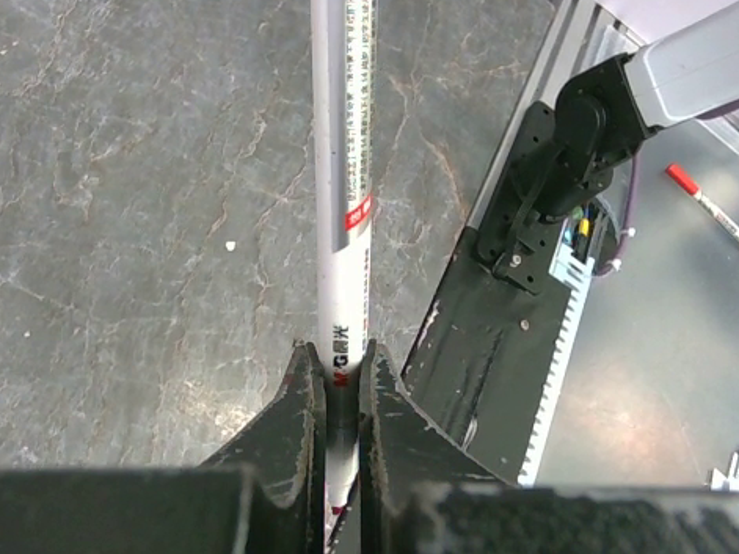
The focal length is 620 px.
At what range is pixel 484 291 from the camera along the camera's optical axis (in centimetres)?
49.9

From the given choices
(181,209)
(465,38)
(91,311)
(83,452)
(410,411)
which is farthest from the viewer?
(465,38)

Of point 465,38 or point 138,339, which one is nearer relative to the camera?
point 138,339

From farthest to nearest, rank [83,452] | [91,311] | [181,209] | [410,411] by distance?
[181,209], [91,311], [83,452], [410,411]

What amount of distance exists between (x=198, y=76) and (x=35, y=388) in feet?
0.813

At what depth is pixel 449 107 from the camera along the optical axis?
0.557 metres

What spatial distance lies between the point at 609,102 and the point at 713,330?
29.8 centimetres

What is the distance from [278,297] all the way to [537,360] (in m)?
0.218

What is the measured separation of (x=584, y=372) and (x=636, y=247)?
156 millimetres

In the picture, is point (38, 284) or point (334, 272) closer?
point (334, 272)

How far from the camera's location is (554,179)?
1.626 feet

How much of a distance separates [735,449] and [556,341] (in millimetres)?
213

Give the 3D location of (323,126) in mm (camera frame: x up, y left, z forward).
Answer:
(26, 8, 106)

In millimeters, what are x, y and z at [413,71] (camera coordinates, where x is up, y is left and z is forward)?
(184, -39, 552)

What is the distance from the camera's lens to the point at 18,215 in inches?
14.37

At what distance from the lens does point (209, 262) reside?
40.8 centimetres

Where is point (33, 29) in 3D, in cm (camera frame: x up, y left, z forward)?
(16.8, 22.8, 40.9)

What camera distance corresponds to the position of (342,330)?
0.402 feet

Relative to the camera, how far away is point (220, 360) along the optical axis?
39.0 cm

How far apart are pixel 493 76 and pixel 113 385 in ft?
1.460

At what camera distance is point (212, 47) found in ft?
1.531

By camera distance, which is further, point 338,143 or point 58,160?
point 58,160

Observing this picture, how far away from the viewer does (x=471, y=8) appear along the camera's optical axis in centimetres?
61.8
